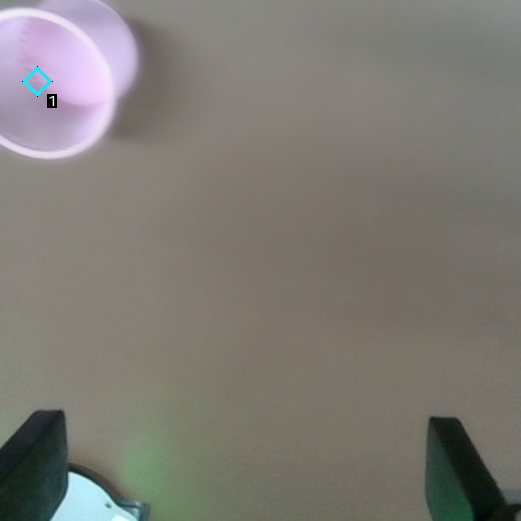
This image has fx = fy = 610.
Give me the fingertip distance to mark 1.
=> 37.1 centimetres
